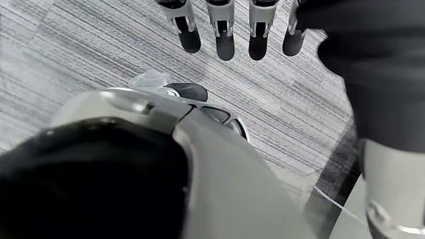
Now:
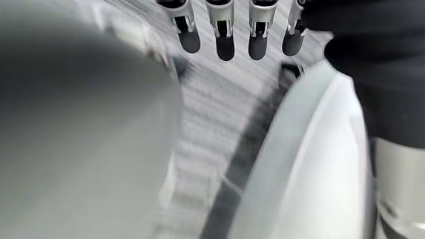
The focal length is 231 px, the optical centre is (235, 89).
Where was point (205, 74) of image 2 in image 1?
[319, 123]
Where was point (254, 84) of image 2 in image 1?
hidden
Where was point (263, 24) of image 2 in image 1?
on the gripper
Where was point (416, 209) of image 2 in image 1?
on the gripper
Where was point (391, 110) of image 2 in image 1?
on the gripper
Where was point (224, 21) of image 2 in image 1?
on the gripper
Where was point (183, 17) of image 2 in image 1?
on the gripper
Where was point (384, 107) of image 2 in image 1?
on the gripper
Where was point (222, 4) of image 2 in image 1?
on the gripper
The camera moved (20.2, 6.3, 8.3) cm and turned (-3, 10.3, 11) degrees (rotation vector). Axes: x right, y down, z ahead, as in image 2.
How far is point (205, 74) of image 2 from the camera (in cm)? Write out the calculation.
Match in image 1: (319, 123)
Lens distortion: small
Corrected for the turn = (319, 123) rotated by (3, -10.3, -11) degrees = (278, 98)
Disparity in x = 278 - 205 = 73 px
Pixels from centre = 278 - 235 = 43 px
Depth = (focal length · move right - pixels from centre · move ahead) / disparity = (231 · 20.2 - 43 · 8.3) / 73 = (4666.2 - 356.9) / 73 = 4309.3 / 73 = 59.0 cm
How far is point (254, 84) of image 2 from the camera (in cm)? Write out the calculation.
Match in image 1: hidden, so can't triangulate
Estimated depth ≈ 66.9 cm
